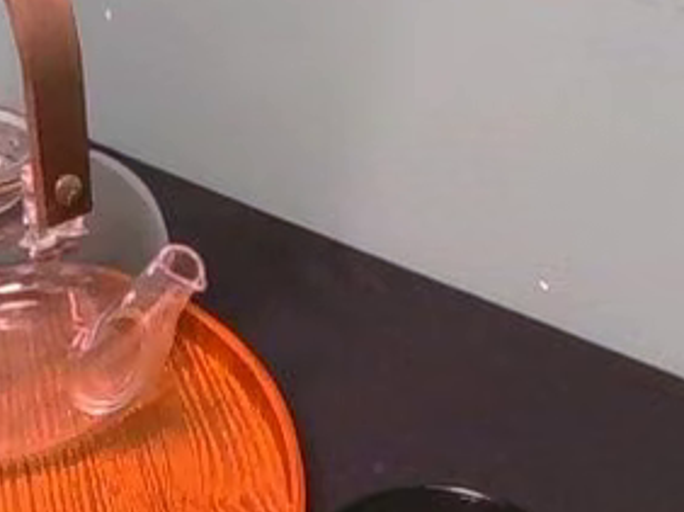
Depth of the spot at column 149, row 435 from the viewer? 340 mm
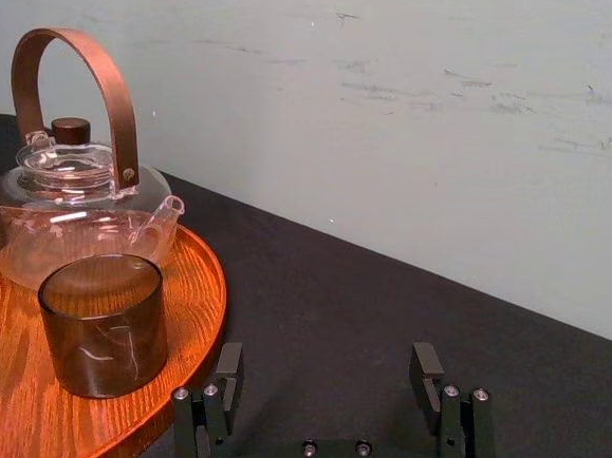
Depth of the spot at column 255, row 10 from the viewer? 435 mm
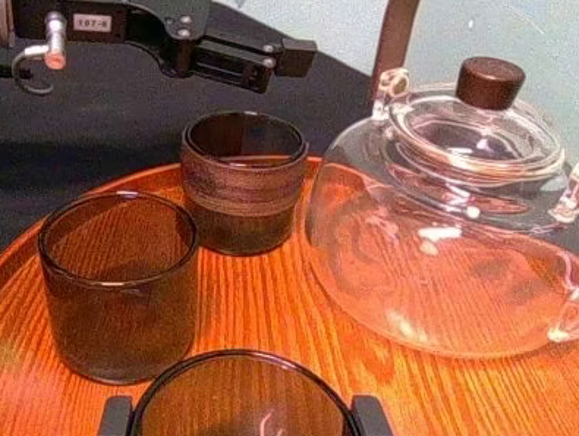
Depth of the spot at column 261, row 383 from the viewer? 185 mm
